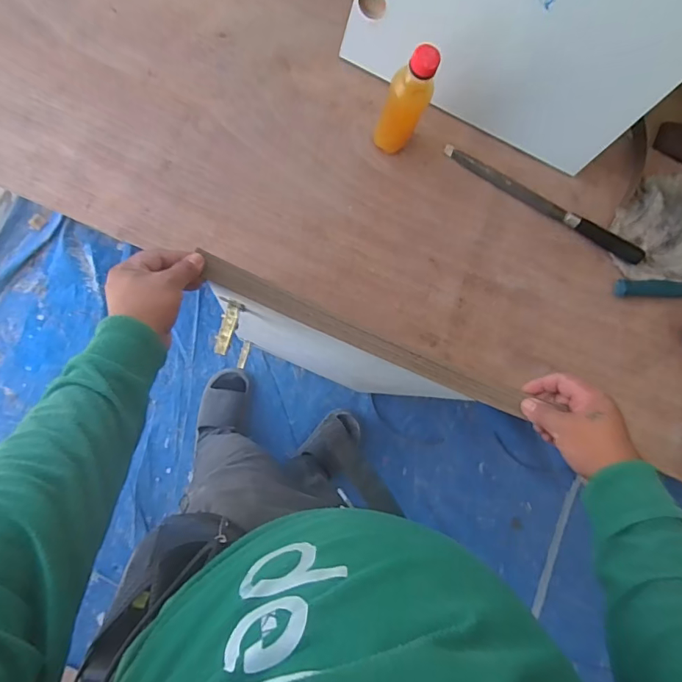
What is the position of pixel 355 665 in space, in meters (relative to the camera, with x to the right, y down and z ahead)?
(0.006, 0.142, 0.203)

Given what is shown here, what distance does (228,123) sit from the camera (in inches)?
24.65

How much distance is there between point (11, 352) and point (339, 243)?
38.46 inches

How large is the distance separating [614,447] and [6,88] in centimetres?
80.9

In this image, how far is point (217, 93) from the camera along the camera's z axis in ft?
2.051

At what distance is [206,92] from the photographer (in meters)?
0.622

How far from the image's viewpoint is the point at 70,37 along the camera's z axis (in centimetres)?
60.0

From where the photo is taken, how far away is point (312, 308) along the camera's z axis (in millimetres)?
525

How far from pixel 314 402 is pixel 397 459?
28.0 cm

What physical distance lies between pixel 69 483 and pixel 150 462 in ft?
3.109

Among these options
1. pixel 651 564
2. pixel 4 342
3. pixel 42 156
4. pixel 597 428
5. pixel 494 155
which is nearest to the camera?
pixel 651 564

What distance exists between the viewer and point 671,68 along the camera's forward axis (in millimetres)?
523

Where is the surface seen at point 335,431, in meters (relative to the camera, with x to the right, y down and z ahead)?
(-0.014, 0.236, 1.218)

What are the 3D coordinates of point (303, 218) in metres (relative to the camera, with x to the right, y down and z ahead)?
(-0.052, -0.170, 0.646)

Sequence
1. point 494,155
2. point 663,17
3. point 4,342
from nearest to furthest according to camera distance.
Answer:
point 663,17, point 494,155, point 4,342

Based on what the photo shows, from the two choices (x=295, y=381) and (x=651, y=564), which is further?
(x=295, y=381)

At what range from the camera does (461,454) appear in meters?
1.307

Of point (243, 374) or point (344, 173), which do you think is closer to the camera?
point (344, 173)

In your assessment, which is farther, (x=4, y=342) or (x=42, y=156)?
(x=4, y=342)

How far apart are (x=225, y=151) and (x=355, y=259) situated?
8.90 inches

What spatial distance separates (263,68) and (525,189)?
0.409 m

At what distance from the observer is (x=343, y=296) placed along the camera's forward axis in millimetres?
647

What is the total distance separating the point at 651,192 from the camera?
690 millimetres
